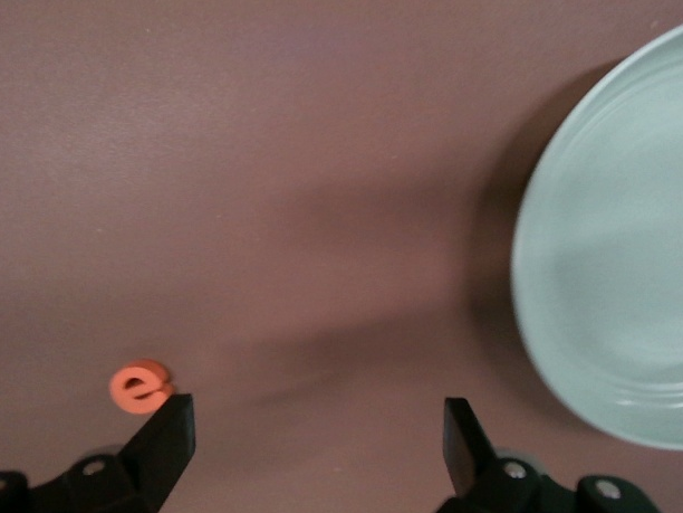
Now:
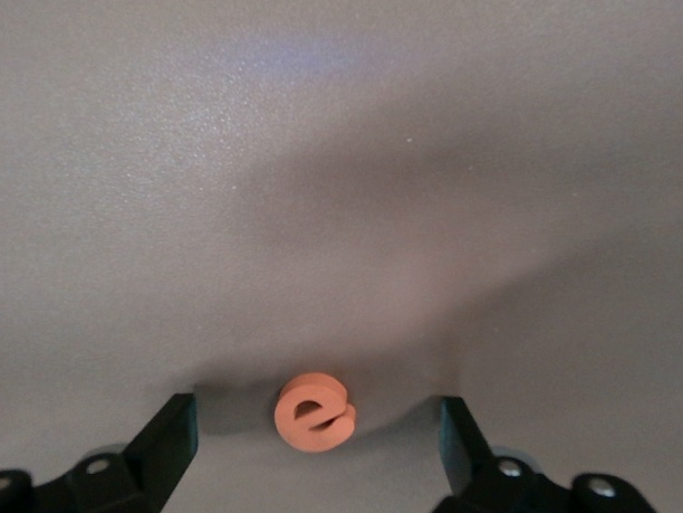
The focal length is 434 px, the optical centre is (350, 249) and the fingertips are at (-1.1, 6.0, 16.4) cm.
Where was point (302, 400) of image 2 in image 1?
[129, 377]
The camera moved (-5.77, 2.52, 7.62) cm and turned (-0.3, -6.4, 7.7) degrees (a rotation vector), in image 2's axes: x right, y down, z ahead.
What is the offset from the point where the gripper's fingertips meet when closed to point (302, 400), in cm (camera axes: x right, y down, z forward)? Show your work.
In image 1: (129, 377)
Lens distortion: small
Corrected for the turn = (129, 377) rotated by (0.3, 6.4, -7.7) degrees = (205, 393)
Shift in x = 205 - 302 = -97 px
Pixels from centre = 205 - 350 = -145 px
Depth = (focal length * move right - pixels from centre * move ahead) / shift = (434 * (-5.77) - (-145) * 7.62) / (-97) = (-2504.18 - (-1104.9)) / (-97) = -1399.28 / (-97) = 14.4 cm
Right of the camera = (x - centre x) * depth / focal length = (302 - 350) * 14.4 / 434 = -1.6 cm
Down from the camera = (y - centre y) * depth / focal length = (400 - 249) * 14.4 / 434 = 5.0 cm
Offset = (right, down, depth) - fingertips = (-1.6, 5.0, 14.4) - (-1.1, 6.0, 16.4) = (-0.5, -1.0, -2.0) cm
Between the fingers? maybe
